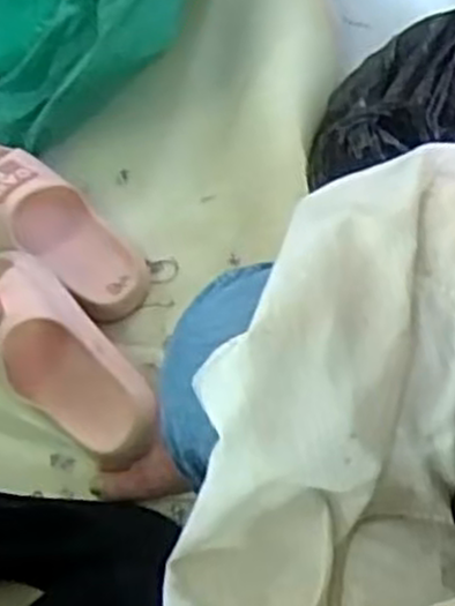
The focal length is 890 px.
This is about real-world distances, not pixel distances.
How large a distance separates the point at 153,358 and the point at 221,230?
16.1 centimetres

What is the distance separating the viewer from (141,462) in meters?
0.83

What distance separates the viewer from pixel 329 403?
0.38 m

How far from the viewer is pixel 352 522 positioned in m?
0.42

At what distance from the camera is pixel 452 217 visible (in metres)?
0.42

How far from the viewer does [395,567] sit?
0.42 metres

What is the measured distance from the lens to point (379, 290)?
39.6 cm

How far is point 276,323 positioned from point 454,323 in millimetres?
90

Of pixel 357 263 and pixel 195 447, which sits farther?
pixel 195 447

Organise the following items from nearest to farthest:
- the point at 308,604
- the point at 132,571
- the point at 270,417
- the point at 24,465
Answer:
the point at 270,417 < the point at 308,604 < the point at 132,571 < the point at 24,465

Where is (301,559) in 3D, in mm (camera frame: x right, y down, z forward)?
(35, 121, 420)

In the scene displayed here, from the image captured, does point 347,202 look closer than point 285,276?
No

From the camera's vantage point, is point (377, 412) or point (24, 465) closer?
point (377, 412)

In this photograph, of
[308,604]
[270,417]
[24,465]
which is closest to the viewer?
[270,417]

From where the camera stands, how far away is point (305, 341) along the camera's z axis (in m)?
0.38

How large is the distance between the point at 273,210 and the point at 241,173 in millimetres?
76

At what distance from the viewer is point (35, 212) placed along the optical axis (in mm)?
923

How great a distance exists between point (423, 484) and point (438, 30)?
57.8 cm

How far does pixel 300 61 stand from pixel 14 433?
1.606ft

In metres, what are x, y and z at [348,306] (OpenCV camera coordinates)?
(0.053, 0.002, 0.388)

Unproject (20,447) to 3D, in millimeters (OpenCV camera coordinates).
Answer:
(-200, 140, 878)

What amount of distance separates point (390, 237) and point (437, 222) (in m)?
0.03

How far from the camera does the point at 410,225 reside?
1.351 feet
